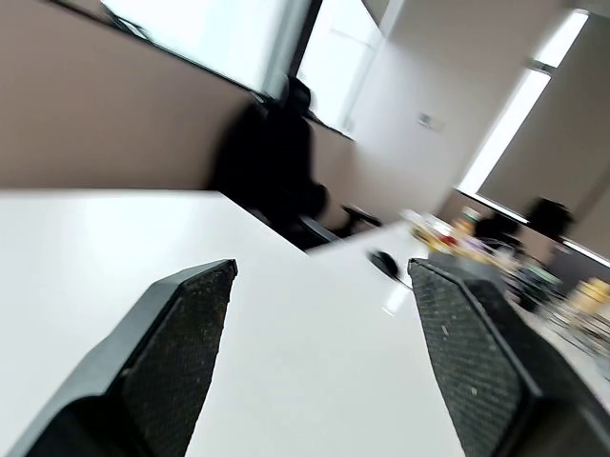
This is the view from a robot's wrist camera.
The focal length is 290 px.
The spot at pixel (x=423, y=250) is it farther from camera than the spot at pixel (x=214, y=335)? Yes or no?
Yes.
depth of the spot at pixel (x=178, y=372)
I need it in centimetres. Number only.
6.6
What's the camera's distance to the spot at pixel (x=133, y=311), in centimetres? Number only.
6.4
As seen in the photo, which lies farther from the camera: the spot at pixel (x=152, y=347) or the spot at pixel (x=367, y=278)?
spot at pixel (x=367, y=278)
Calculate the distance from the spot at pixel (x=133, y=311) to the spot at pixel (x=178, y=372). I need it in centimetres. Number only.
1.7
